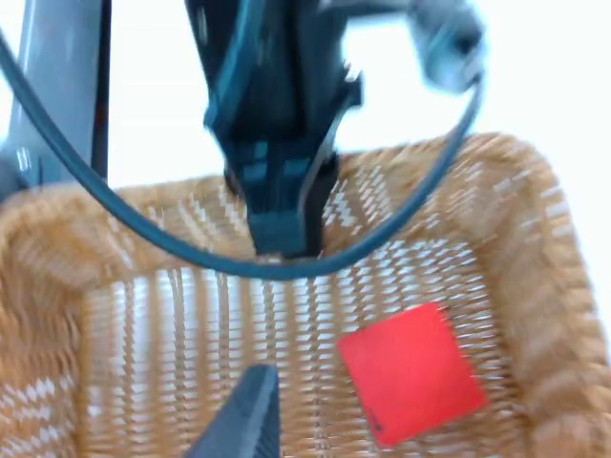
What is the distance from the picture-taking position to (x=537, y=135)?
50.8cm

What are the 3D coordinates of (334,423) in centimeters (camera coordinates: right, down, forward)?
(2.1, 12.2, 39.9)

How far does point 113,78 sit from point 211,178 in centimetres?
26.1

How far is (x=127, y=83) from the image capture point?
52.9cm

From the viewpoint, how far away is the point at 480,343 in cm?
40.9

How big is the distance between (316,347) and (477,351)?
0.369 ft

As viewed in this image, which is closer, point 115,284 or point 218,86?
point 218,86

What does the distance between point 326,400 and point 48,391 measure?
186mm

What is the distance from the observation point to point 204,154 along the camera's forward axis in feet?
1.644

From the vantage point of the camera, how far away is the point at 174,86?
0.526 m

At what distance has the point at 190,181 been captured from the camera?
334mm

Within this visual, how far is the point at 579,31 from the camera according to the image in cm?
54.2

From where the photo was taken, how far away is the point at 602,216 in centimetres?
48.4

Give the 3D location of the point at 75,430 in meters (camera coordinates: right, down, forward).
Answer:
(-0.159, 0.129, 0.409)

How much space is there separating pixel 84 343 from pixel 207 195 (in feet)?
0.586

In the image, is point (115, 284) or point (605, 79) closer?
point (115, 284)

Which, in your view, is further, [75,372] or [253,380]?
[75,372]

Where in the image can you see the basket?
(535, 286)
